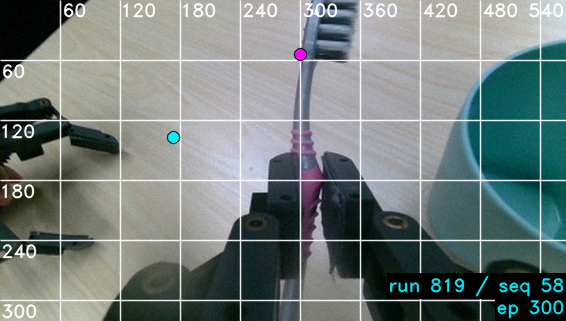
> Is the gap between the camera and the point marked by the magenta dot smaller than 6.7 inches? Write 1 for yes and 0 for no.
0
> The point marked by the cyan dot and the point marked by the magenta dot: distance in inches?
5.7 inches
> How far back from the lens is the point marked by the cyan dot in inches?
10.7 inches
